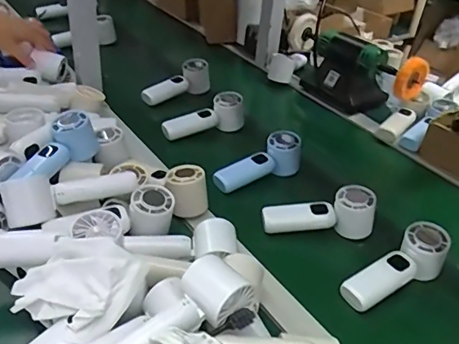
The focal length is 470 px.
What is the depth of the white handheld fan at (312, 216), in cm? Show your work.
Edge pixels: (262, 208), (374, 217)
Physical span ≈ 15.9 cm
Apparent span = sqrt((374 - 262)^2 + (217 - 208)^2) = 112 px
Depth = focal length * physical span / apparent span = 470 * 15.9 / 112 = 66.7 cm
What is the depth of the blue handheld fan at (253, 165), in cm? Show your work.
Edge pixels: (213, 174), (301, 149)
Physical span ≈ 14.7 cm
Apparent span = sqrt((301 - 213)^2 + (174 - 149)^2) = 91 px
Depth = focal length * physical span / apparent span = 470 * 14.7 / 91 = 75.9 cm
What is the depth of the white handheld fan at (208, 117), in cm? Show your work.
Edge pixels: (162, 123), (245, 111)
Physical span ≈ 15.1 cm
Apparent span = sqrt((245 - 162)^2 + (123 - 111)^2) = 84 px
Depth = focal length * physical span / apparent span = 470 * 15.1 / 84 = 84.5 cm
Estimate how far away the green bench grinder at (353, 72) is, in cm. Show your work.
Edge pixels: (306, 67), (386, 101)
Physical span ≈ 17.6 cm
Apparent span = sqrt((386 - 306)^2 + (101 - 67)^2) = 87 px
Depth = focal length * physical span / apparent span = 470 * 17.6 / 87 = 95.1 cm
